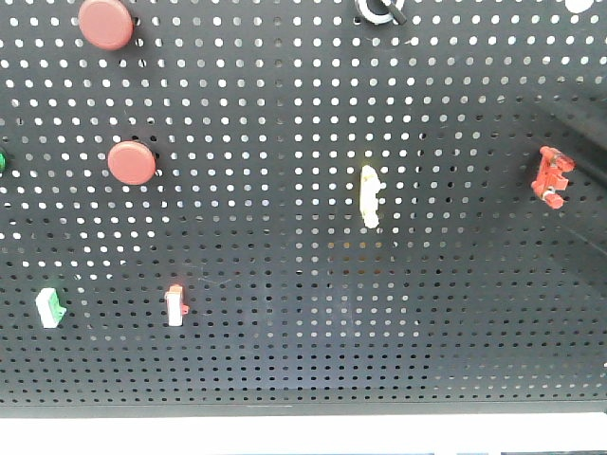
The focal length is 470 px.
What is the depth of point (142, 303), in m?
0.490
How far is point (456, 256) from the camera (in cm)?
47.1
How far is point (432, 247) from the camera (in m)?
0.463
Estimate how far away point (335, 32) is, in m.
0.376
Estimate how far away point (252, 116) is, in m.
0.403
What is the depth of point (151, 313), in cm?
49.3
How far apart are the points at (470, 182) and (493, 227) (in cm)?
5.6
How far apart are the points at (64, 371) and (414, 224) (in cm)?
41.9
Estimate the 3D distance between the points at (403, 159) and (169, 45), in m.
0.222
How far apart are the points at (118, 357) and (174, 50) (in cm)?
33.8
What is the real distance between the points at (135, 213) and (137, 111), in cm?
9.7
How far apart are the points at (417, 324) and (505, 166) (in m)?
0.188
